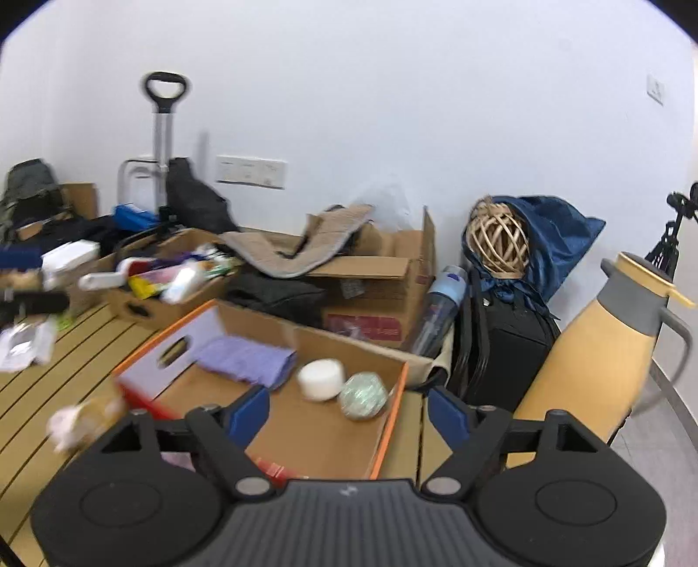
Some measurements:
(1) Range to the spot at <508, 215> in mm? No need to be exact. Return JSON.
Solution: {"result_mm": 735}
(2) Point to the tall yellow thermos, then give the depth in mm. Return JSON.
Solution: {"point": [598, 358], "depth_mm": 267}
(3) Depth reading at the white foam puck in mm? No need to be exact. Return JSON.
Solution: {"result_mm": 433}
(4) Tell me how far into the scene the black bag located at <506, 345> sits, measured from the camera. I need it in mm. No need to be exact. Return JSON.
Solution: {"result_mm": 630}
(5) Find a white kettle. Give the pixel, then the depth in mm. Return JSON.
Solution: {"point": null, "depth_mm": null}
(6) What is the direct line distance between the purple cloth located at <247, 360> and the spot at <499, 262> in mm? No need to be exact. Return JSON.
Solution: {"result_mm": 643}
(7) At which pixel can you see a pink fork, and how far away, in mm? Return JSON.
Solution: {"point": null, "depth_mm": null}
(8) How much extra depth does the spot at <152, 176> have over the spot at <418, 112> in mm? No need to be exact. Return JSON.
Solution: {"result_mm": 233}
